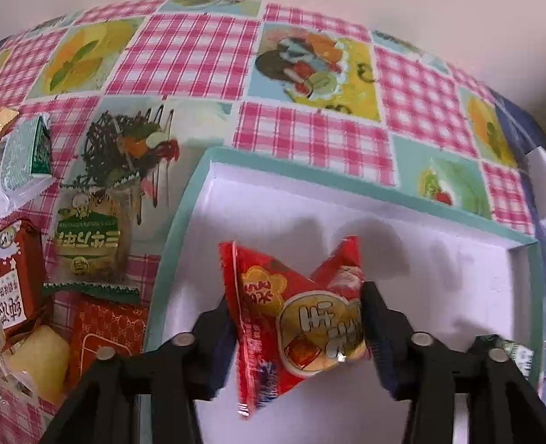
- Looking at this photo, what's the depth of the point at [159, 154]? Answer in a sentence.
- Looking through the camera, the point at [159, 154] is about 0.170 meters away.
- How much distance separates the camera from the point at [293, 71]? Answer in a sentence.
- From the viewpoint of this photo, the point at [293, 71] is 0.210 meters away.
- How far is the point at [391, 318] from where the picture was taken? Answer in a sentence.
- Seen from the camera, the point at [391, 318] lies at a depth of 0.084 meters.
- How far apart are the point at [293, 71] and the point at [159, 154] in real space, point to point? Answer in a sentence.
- As the crow flies, the point at [293, 71] to the point at [159, 154] is 0.133 meters.
